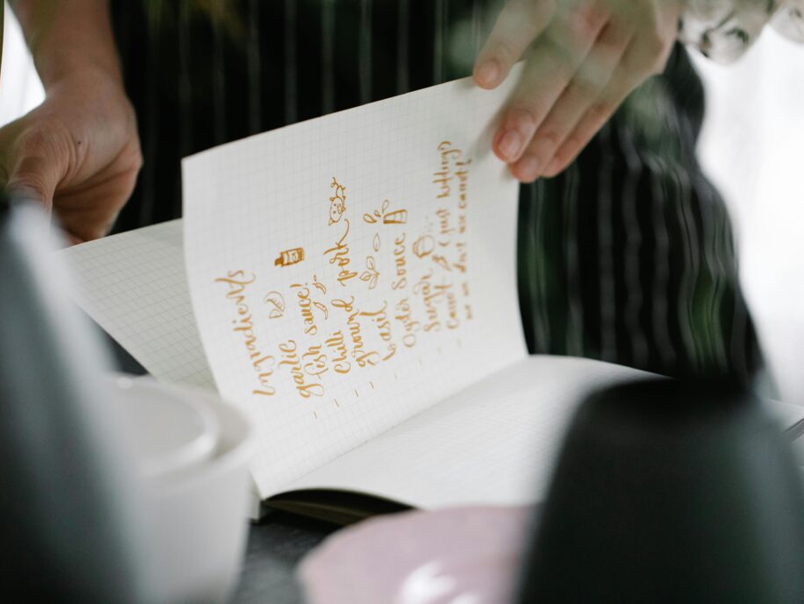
Edge to edge, the notebook page seen at column 352, row 271 spans 16.0 cm.
The estimated depth of the notebook page seen at column 352, row 271 from the camera is 64.9 cm.
